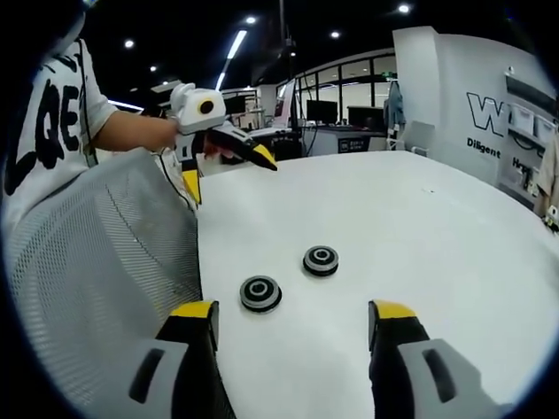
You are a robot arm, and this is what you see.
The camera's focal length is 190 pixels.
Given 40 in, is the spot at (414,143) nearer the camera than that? no
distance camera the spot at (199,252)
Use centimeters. 27.1
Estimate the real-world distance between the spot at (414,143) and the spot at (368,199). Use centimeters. 218.6
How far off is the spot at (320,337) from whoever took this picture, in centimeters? 14.4
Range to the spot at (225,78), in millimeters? 3750
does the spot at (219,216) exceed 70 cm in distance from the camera no
